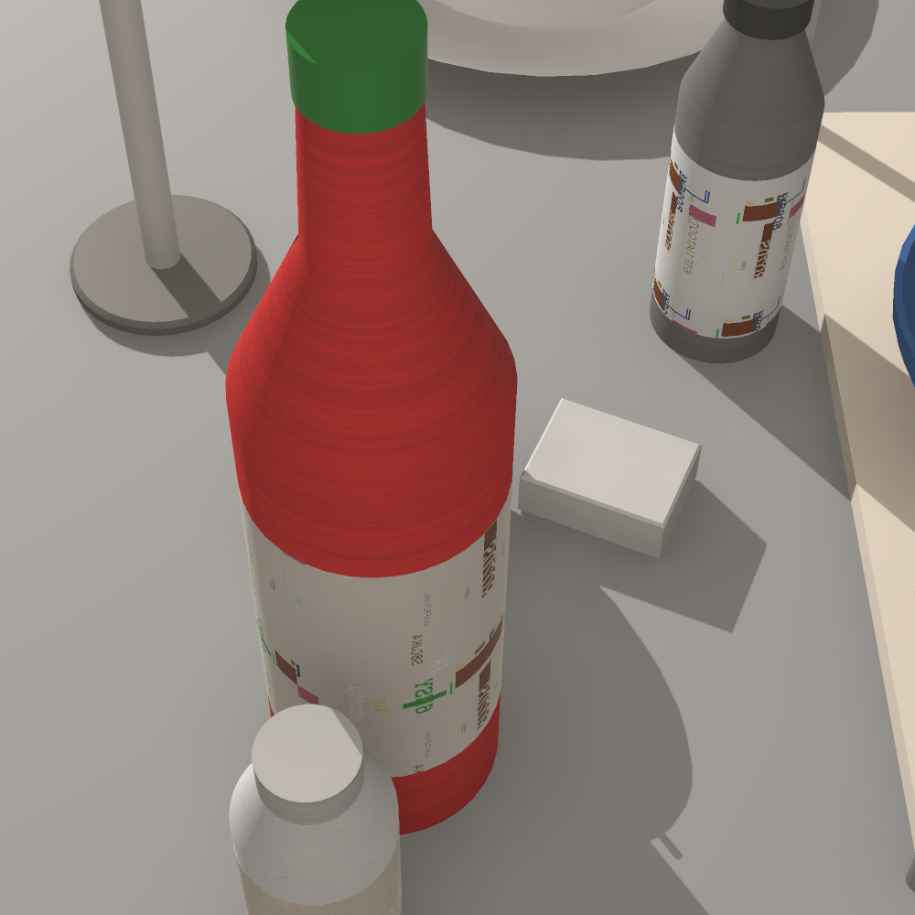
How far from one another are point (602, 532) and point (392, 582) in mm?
199

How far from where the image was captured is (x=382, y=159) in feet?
1.304

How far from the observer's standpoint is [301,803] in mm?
486

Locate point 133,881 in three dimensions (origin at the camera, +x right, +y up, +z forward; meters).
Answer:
(-0.104, -0.136, 0.589)

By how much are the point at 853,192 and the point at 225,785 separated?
1.202 ft

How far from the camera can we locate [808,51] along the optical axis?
630mm

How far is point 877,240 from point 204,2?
0.336m

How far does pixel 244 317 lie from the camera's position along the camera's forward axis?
0.740m

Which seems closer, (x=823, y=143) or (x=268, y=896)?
(x=268, y=896)

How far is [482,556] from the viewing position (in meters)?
0.498

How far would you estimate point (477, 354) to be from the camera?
0.454 metres

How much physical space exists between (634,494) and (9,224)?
297mm

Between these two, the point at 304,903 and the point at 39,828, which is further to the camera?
the point at 39,828

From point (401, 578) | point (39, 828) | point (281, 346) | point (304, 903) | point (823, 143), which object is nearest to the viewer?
point (281, 346)

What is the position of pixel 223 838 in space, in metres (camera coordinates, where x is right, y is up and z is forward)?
(-0.076, -0.125, 0.598)

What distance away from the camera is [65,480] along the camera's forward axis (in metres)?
0.688

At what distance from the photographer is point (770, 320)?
2.361 ft
